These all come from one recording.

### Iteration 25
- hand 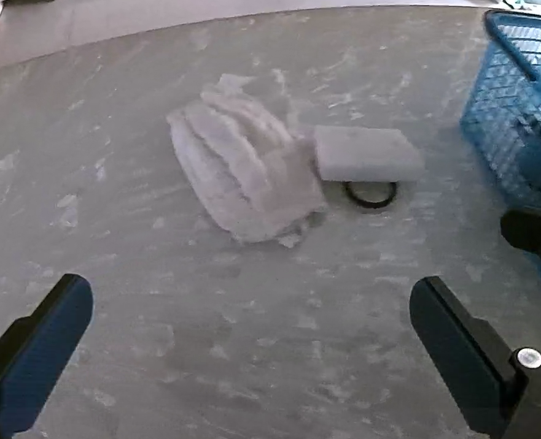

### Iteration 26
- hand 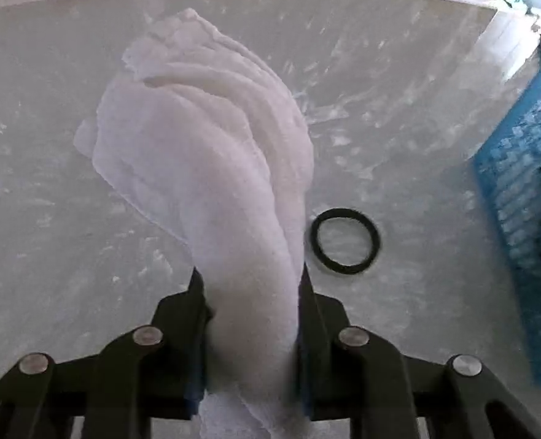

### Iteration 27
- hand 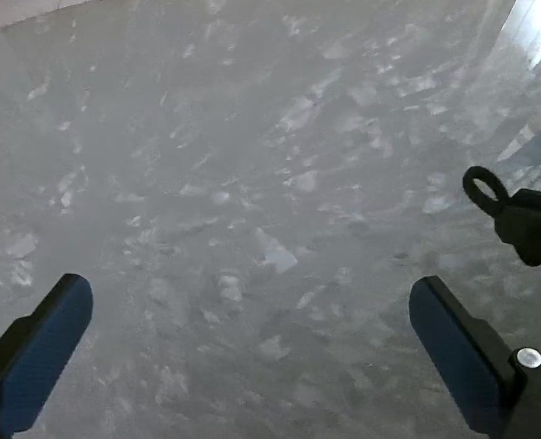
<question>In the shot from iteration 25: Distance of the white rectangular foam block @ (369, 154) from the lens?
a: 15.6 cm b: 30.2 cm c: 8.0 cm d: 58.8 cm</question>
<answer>b</answer>
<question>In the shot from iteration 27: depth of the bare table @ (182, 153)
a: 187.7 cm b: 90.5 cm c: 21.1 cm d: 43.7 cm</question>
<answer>c</answer>
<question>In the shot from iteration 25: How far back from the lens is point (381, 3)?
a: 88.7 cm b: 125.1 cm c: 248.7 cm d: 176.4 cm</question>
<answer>b</answer>
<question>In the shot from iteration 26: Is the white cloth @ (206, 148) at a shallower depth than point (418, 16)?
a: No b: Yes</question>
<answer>b</answer>
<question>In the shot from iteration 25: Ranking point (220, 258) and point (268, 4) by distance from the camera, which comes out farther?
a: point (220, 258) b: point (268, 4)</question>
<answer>b</answer>
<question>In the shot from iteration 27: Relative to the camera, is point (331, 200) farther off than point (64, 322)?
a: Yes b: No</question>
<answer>a</answer>
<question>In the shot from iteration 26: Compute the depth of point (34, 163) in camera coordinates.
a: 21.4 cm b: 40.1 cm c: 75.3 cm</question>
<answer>a</answer>
